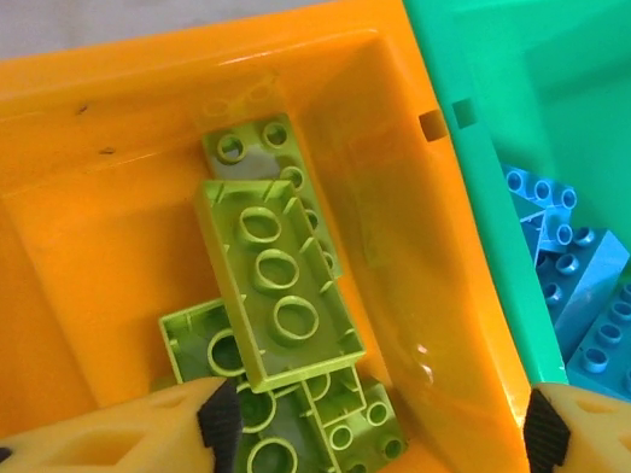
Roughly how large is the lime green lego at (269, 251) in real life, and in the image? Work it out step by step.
Actual size ≈ 6.2 cm
Opposite edges: (248, 181), (309, 376)
Size in the image = √((309 − 248)² + (376 − 181)²) = 204 px
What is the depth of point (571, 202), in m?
0.217
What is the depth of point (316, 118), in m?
0.166
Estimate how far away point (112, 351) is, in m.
0.155
